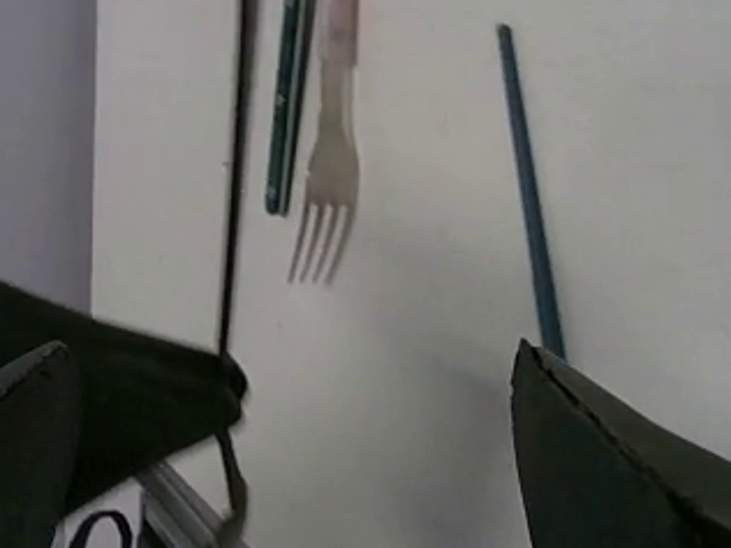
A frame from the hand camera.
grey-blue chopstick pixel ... (x=523, y=186)
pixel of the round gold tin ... Round gold tin not found.
